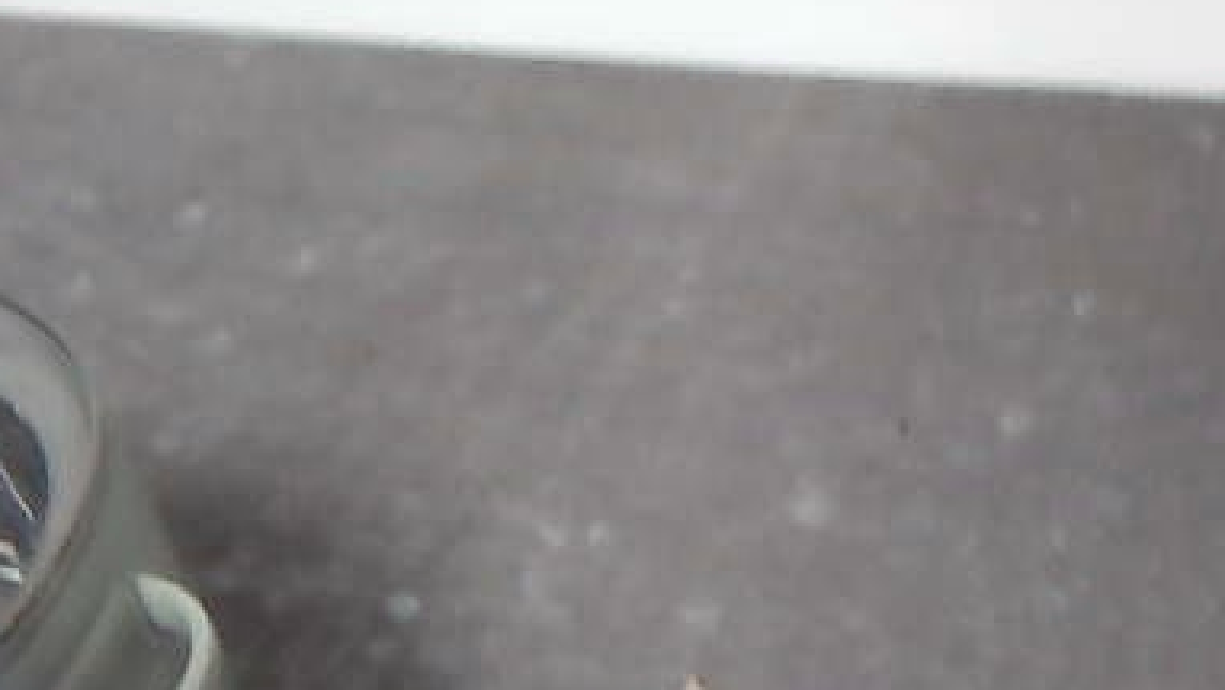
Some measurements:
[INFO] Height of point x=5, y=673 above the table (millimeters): 131
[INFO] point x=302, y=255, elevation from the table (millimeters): 0
